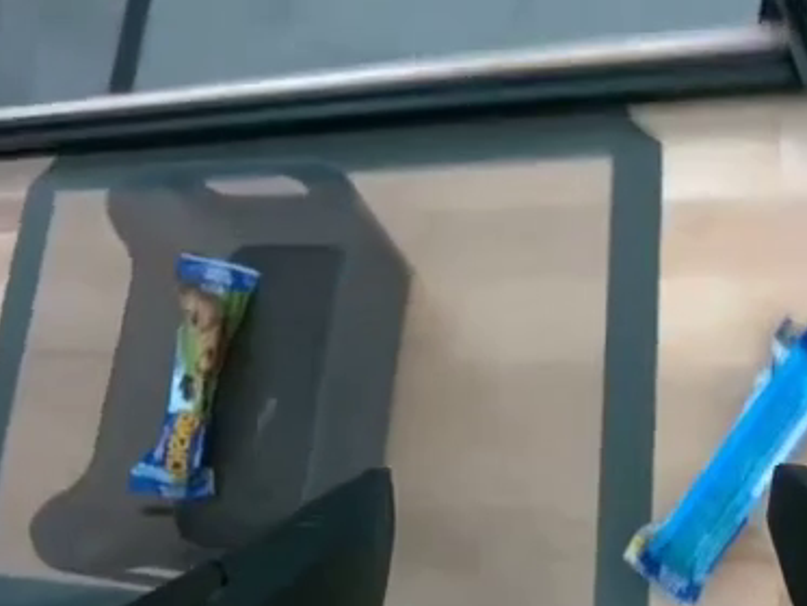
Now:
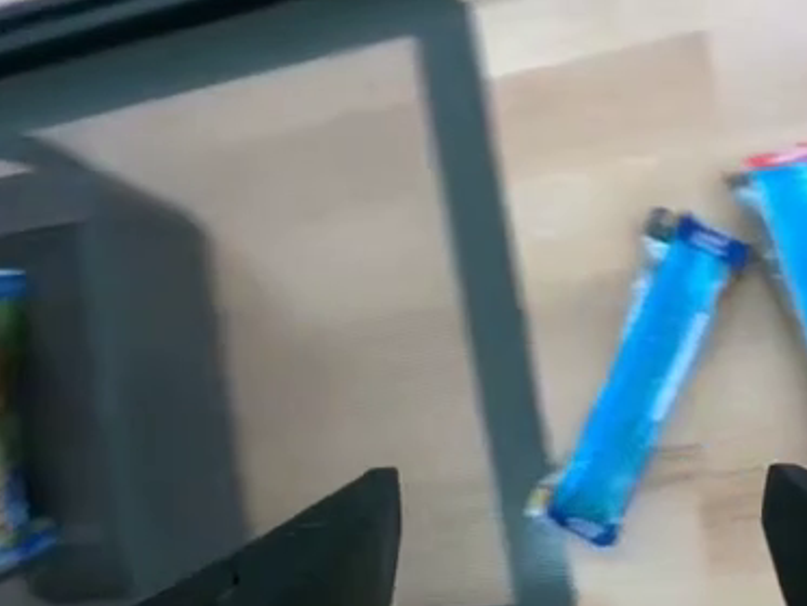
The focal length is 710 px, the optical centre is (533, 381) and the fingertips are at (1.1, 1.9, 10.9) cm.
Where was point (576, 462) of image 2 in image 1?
[676, 515]
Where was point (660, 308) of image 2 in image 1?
[775, 398]
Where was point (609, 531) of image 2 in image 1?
[692, 587]
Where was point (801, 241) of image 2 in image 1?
out of view
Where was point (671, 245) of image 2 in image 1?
[793, 352]
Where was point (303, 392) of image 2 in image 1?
[456, 412]
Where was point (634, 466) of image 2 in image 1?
[726, 532]
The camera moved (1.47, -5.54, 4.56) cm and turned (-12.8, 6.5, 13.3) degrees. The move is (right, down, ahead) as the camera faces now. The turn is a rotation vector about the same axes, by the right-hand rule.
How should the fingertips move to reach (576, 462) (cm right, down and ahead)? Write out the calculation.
Match in image 1: (676, 515)
Lens distortion: small
Without the rotation = (676, 515) rotated by (12.8, -6.5, -13.3) degrees = (601, 329)
Shift in y = 329 - 462 = -133 px
Pixels from centre = 329 - 381 = -52 px
Depth = (focal length × move down - pixels from centre × move ahead) / shift = (710 × (-5.54) - (-52) × 4.56) / (-133) = (-3933.4 - (-237.12)) / (-133) = -3696.28 / (-133) = 27.8 cm
Right of the camera = (x - centre x) × depth / focal length = (576 - 533) × 27.8 / 710 = 1.7 cm
Down from the camera = (y - centre y) × depth / focal length = (462 - 381) × 27.8 / 710 = 3.2 cm
From the fingertips = (right, down, depth) - fingertips = (1.7, 3.2, 27.8) - (1.1, 1.9, 10.9) = (0.6, 1.3, 16.9) cm
Between the fingers? no
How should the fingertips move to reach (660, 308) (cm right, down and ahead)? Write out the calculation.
Match in image 1: (775, 398)
Lens distortion: small
Without the rotation = (775, 398) rotated by (12.8, -6.5, -13.3) degrees = (673, 193)
Shift in y = 193 - 308 = -115 px
Pixels from centre = 193 - 381 = -188 px
Depth = (focal length × move down - pixels from centre × move ahead) / shift = (710 × (-5.54) - (-188) × 4.56) / (-115) = (-3933.4 - (-857.28)) / (-115) = -3076.12 / (-115) = 26.7 cm
Right of the camera = (x - centre x) × depth / focal length = (660 - 533) × 26.7 / 710 = 4.8 cm
Down from the camera = (y - centre y) × depth / focal length = (308 - 381) × 26.7 / 710 = -2.7 cm
From the fingertips = (right, down, depth) - fingertips = (4.8, -2.7, 26.7) - (1.1, 1.9, 10.9) = (3.7, -4.6, 15.8) cm
Between the fingers? no
